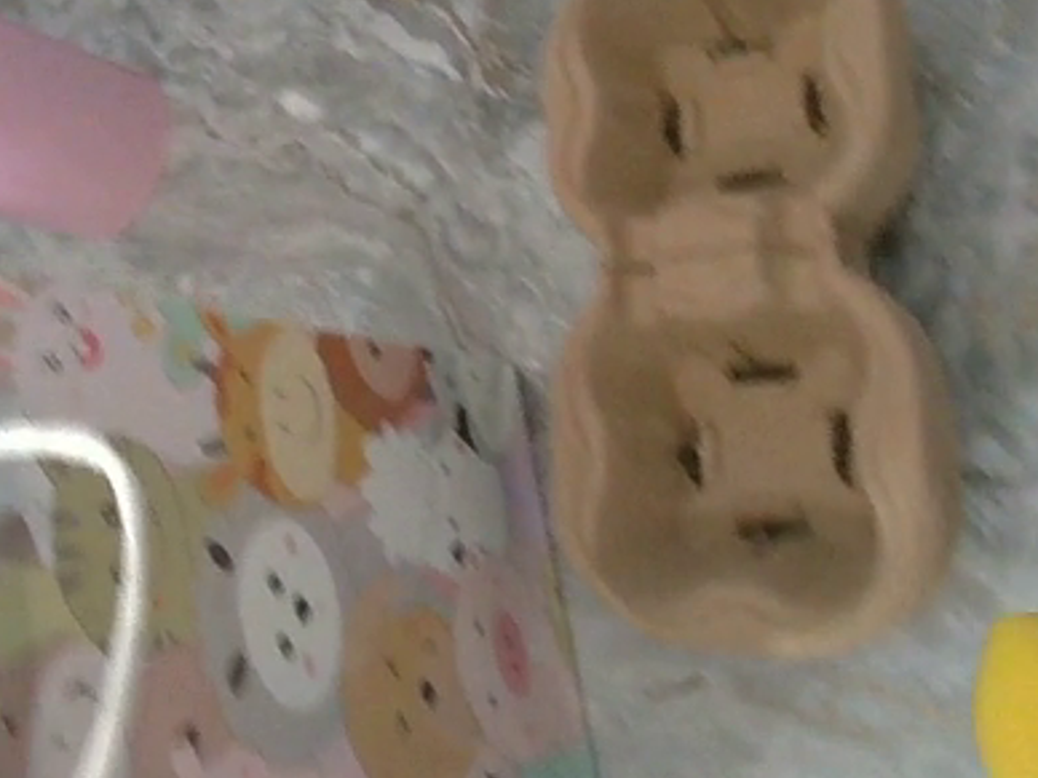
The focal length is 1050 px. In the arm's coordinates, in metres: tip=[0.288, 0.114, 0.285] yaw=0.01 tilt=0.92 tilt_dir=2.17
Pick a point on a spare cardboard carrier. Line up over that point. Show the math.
Spare cardboard carrier: pixel (739, 276)
Going straight down, the gripper lands at: (1019, 594)
Offset right in the picture ≈ -0.044 m
Offset up in the picture ≈ 0.087 m
Picture right, in the arm's axes = (cos(yaw), sin(yaw)) = (cos(0.01), sin(0.01)) = (1.000, 0.010)
Picture up, in the arm's axes = (-sin(yaw), cos(yaw)) = (-0.010, 1.000)
Move = offset right × picture right + offset up × picture up = -0.044 × (1.000, 0.010) + 0.087 × (-0.010, 1.000) = (-0.045, 0.087) m
New position = tip + move = (0.288, 0.114) + (-0.045, 0.087) = (0.243, 0.201) m
Distance to move = √((-0.045)² + 0.087²) = 0.098 m
Lined up before the move (within 0.02 m)? 0.098 ≥ 0.02, so no
